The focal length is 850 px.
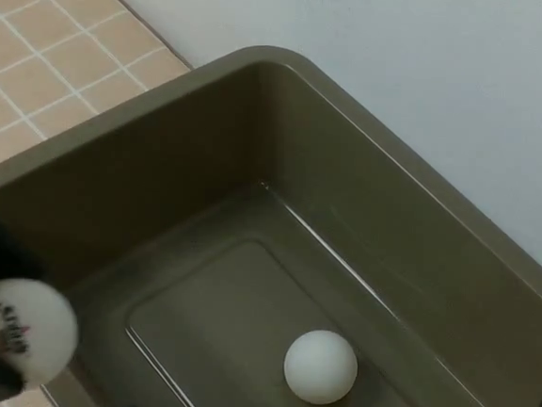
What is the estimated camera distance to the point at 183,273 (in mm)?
524

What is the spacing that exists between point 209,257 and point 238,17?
16.0 cm

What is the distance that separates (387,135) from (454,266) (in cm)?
8.3

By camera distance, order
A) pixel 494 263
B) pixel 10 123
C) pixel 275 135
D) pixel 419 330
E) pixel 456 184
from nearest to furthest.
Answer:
1. pixel 494 263
2. pixel 456 184
3. pixel 419 330
4. pixel 275 135
5. pixel 10 123

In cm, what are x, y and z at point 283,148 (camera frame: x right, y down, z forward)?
(0.8, -3.5, 54.7)

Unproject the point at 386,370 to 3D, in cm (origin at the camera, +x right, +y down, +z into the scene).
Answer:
(6.7, 9.8, 49.3)

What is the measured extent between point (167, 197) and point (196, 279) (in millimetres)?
54

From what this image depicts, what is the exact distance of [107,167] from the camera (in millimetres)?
489

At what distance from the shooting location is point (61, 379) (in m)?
0.37

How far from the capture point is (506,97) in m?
0.41

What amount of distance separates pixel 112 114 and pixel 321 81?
0.12m

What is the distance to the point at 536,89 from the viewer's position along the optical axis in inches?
15.37

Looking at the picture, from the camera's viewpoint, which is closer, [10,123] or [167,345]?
[167,345]

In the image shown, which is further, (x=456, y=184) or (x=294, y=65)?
(x=294, y=65)

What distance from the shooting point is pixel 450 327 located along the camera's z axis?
48.2 cm

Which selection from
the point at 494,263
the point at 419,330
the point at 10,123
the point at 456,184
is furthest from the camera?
the point at 10,123

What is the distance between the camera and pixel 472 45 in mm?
411

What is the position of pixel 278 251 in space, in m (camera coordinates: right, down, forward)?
(0.005, 0.030, 0.541)

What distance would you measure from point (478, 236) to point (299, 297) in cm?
12.6

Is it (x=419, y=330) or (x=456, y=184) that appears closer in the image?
(x=456, y=184)

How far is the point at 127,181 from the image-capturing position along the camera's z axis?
503 mm

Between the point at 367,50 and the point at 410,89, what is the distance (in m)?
0.04

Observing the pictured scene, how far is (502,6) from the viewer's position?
0.38 meters
